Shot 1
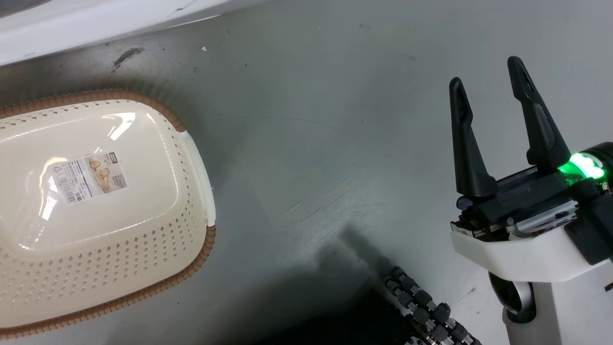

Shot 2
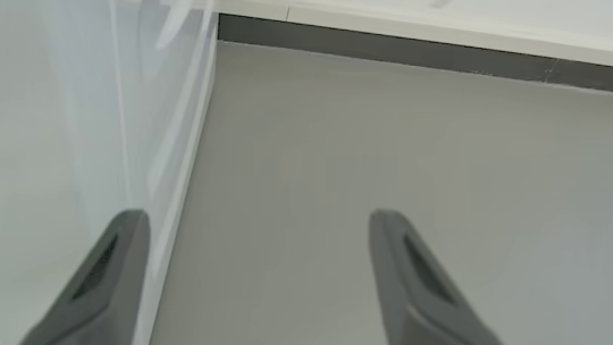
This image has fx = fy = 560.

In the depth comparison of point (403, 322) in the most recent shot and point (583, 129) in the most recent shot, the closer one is point (403, 322) in the most recent shot.
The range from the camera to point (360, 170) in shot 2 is 70.1 centimeters.
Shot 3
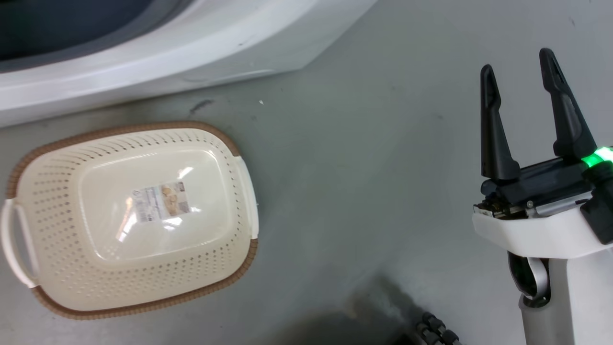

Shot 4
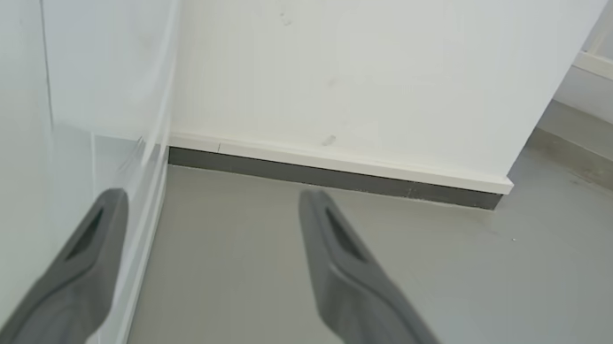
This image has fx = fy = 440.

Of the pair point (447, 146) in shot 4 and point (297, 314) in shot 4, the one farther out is point (447, 146) in shot 4.
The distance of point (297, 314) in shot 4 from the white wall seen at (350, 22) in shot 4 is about 49.6 centimeters.
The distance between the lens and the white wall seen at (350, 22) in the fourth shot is 78.7 centimeters.
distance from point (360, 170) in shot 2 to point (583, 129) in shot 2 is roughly 35.4 centimeters
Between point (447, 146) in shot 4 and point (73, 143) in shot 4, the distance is 82.6 centimeters.
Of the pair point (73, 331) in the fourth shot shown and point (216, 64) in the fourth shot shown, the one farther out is point (216, 64) in the fourth shot shown.
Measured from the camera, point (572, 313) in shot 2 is 58.8 centimeters away.
